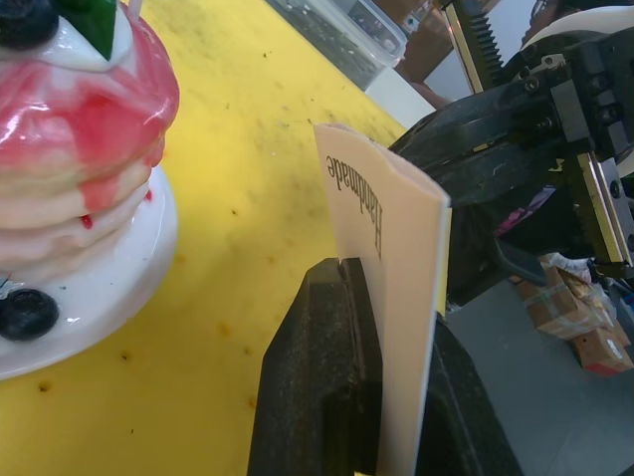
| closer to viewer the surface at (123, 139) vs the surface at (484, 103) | The surface at (123, 139). |
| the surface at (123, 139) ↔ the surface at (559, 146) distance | 135mm. |
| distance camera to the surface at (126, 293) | 129mm. |
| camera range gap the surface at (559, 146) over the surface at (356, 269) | 52mm. |
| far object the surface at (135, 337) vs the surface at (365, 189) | The surface at (135, 337). |
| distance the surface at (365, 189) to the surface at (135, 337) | 104mm. |
